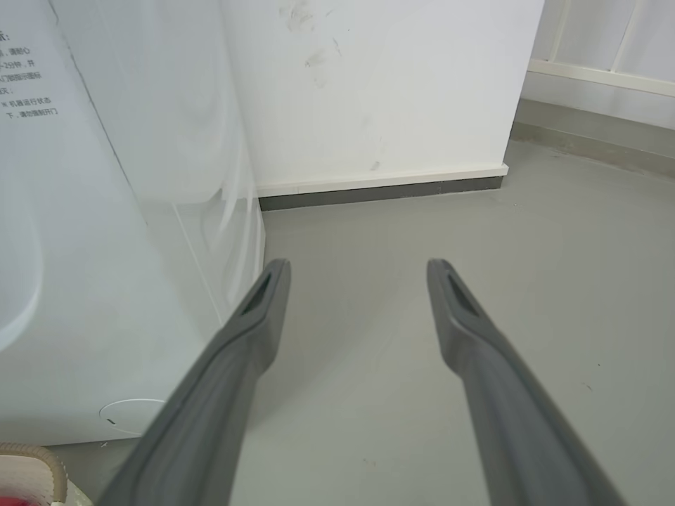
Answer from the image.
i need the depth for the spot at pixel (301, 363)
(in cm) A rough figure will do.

Looks like 61 cm.

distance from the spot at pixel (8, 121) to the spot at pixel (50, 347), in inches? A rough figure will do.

Close to 9 in.

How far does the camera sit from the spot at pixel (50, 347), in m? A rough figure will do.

Depth: 0.35 m.

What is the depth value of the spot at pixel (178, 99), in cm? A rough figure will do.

Roughly 37 cm from the viewpoint.

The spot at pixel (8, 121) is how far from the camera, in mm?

210 mm.

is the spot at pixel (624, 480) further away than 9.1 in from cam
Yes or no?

Yes.

